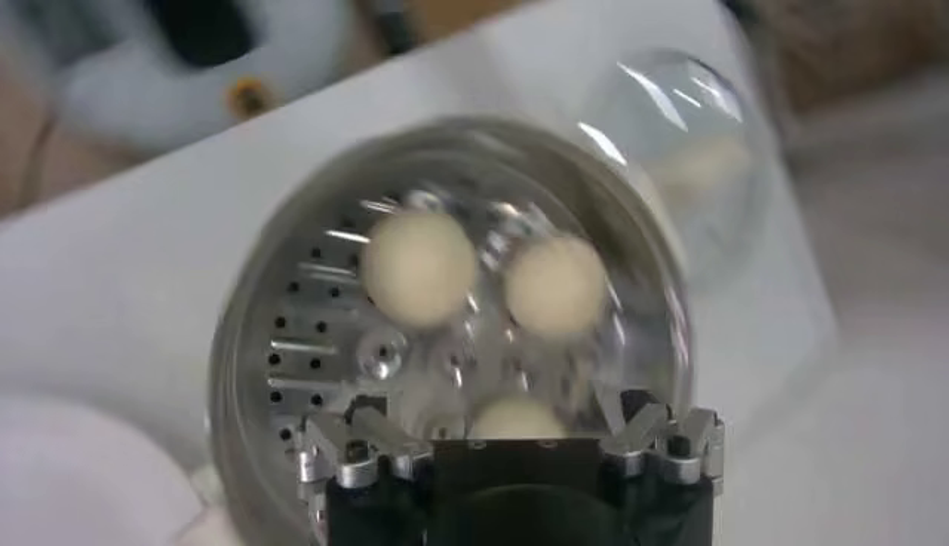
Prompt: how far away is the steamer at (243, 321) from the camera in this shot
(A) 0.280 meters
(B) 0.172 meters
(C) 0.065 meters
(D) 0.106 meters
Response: (A) 0.280 meters

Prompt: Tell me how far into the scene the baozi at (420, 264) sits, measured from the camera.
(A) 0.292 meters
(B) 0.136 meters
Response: (A) 0.292 meters

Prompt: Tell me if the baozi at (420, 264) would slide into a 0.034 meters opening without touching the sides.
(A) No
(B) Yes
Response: (A) No

